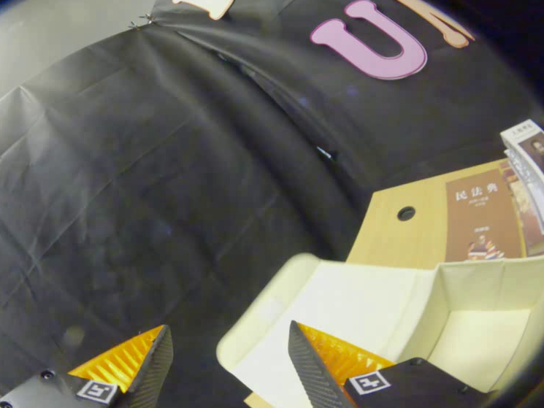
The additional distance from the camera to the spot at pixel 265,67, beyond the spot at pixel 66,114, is thirty-four centimetres.
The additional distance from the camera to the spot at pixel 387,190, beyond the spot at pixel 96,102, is twenty-one centimetres.
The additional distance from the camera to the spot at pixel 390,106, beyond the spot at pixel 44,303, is thirty-three centimetres.
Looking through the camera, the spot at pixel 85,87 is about fifty-two centimetres away.
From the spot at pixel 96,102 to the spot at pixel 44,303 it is sixty-nine centimetres.
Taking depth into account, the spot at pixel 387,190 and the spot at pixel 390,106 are thirty-three centimetres apart.
